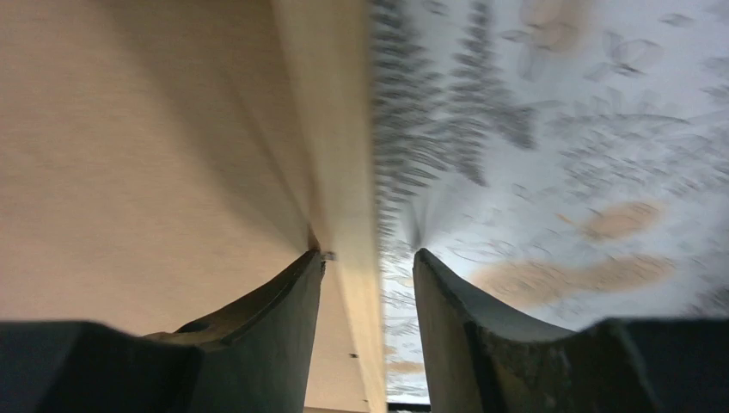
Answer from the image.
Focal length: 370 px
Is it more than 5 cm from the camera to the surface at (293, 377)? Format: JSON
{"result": true}
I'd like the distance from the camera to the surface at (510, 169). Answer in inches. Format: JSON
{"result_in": 4.5}
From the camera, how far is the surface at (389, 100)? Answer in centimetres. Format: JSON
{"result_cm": 9.9}
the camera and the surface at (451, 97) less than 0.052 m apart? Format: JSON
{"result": false}
